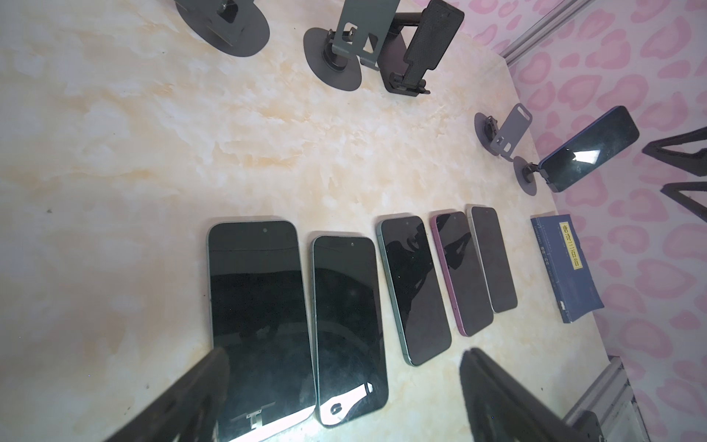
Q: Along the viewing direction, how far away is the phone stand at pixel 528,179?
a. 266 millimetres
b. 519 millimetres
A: b. 519 millimetres
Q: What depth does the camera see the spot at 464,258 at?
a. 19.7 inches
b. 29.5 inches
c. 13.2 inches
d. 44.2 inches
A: c. 13.2 inches
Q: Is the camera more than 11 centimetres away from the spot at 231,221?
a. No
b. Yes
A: b. Yes
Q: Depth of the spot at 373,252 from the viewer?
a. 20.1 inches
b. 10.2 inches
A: b. 10.2 inches
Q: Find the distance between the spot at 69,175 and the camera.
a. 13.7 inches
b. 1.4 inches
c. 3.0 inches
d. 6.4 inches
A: d. 6.4 inches
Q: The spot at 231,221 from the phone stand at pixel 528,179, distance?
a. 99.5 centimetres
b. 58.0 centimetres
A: b. 58.0 centimetres
